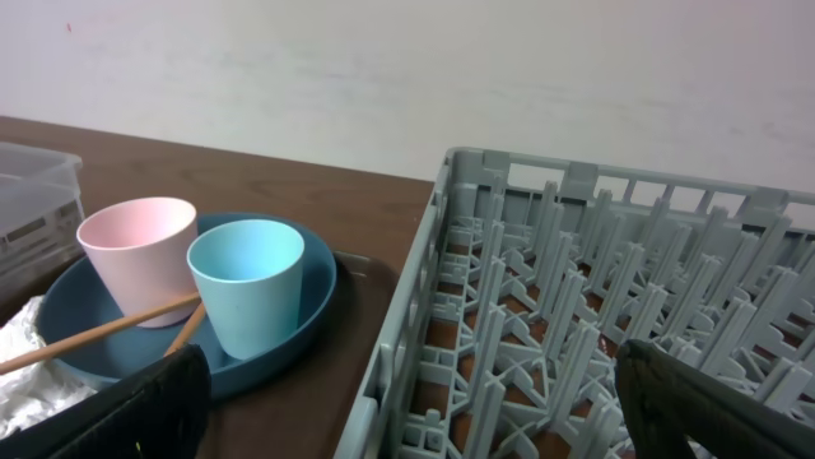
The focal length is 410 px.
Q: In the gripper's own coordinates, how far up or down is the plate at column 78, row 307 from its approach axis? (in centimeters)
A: down: 10.6
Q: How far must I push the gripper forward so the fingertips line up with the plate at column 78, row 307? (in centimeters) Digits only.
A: 17.4
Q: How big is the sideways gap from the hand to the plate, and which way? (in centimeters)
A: left: 23.9
